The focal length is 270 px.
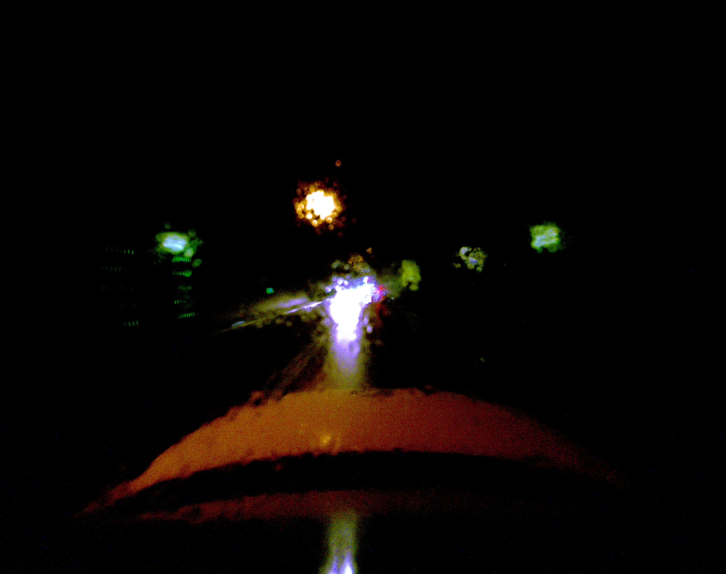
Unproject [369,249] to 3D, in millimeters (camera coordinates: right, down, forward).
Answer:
(218, -4386, 33299)

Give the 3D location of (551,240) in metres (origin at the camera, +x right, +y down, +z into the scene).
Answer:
(5.93, -1.44, 8.81)

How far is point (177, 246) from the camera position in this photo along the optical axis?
8.93 metres

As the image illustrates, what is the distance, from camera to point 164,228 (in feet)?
28.5

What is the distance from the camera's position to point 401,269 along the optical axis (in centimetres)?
3329

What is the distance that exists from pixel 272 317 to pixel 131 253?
6.81 meters

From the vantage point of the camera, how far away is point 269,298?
57.9 feet

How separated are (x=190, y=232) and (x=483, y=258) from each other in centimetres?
1272

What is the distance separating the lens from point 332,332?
30.4ft

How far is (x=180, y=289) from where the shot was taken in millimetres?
9562

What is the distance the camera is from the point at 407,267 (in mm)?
33199

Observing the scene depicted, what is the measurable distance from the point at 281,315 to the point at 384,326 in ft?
64.2

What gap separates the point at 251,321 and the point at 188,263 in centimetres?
353

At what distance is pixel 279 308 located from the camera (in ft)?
61.7

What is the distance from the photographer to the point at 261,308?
16.2m

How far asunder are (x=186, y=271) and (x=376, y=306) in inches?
938

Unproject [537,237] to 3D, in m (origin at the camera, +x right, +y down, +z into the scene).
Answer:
(5.59, -1.57, 8.96)
